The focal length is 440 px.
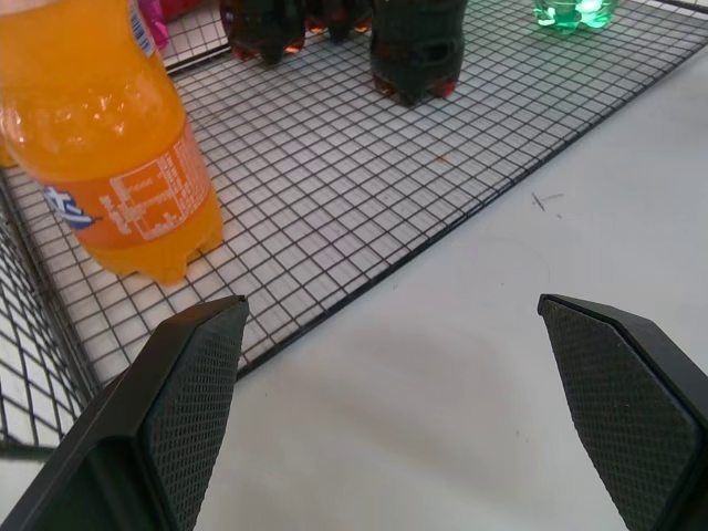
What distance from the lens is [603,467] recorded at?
8.0cm

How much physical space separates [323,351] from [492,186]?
131mm

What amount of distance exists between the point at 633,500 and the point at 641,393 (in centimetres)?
1.8

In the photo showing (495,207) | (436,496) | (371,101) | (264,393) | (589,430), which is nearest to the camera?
(589,430)

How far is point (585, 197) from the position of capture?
22.7 centimetres

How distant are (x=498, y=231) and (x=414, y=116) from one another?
0.110 m

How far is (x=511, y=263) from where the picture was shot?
0.202 metres

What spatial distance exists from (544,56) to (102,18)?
30.0 centimetres

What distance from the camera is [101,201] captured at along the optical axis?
0.167 meters

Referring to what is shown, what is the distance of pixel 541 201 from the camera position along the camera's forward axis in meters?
0.227

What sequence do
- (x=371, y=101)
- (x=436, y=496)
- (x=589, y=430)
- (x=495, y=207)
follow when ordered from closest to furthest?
(x=589, y=430) < (x=436, y=496) < (x=495, y=207) < (x=371, y=101)

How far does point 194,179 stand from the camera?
0.189m

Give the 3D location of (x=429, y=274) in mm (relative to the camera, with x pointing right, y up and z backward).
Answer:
(35, -3, -201)

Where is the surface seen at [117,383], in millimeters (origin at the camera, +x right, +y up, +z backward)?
(-36, -18, -67)

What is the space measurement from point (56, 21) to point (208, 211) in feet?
0.299

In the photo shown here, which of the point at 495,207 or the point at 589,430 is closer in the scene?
the point at 589,430

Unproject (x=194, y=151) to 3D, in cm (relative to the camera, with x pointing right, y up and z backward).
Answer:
(-6.8, 5.1, -18.7)

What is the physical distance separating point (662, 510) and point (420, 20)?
9.98 inches

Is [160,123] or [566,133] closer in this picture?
[160,123]

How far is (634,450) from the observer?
71 mm

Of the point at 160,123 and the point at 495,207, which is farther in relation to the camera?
the point at 495,207

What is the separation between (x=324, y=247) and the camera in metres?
0.217

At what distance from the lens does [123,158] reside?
6.30 inches
